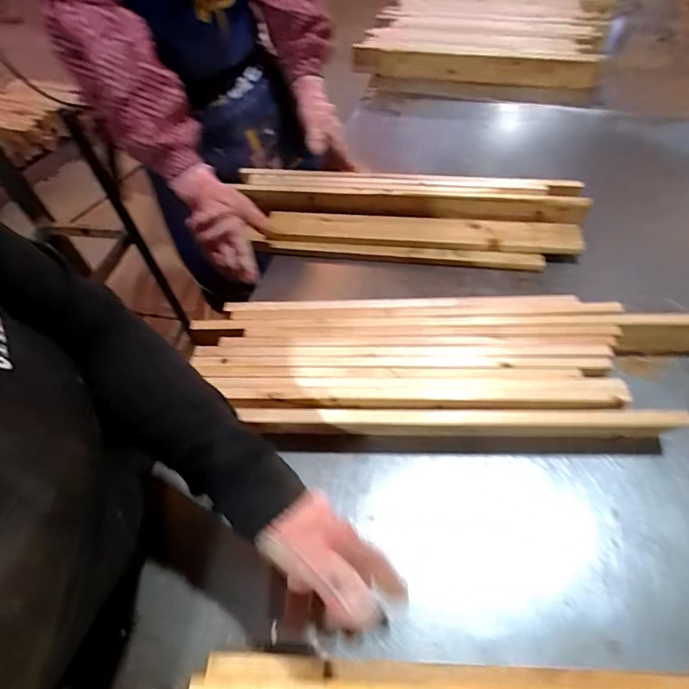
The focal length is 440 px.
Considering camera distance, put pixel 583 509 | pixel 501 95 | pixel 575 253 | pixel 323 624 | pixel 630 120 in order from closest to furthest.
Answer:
pixel 323 624 → pixel 583 509 → pixel 575 253 → pixel 630 120 → pixel 501 95

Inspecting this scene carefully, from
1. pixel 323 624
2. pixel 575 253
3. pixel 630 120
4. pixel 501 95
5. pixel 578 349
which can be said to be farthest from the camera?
pixel 501 95

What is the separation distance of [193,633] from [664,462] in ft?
1.72

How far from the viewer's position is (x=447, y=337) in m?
0.53

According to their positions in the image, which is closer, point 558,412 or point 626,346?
point 558,412

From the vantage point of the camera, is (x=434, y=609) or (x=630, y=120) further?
(x=630, y=120)

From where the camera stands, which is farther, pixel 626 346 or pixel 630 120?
pixel 630 120

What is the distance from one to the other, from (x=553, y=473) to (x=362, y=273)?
39.8 cm

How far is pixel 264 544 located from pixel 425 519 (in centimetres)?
22.3

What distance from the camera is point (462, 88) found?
1003 millimetres

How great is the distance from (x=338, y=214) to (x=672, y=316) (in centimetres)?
49.4

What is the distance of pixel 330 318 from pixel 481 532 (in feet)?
0.99

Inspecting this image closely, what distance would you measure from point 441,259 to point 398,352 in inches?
9.14

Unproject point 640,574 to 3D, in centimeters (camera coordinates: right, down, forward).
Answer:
(29.1, 22.6, 42.8)

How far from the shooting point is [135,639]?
16.32 inches

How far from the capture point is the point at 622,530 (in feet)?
1.48

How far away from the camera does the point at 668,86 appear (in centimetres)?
98.3

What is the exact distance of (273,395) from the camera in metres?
0.50

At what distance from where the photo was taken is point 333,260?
2.356 ft

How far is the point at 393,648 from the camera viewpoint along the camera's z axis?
0.40 m

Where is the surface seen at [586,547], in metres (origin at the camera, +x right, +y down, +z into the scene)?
(0.244, 0.205, 0.439)

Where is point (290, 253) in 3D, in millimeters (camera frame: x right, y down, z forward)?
(-90, -151, 723)

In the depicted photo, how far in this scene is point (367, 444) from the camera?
1.705ft
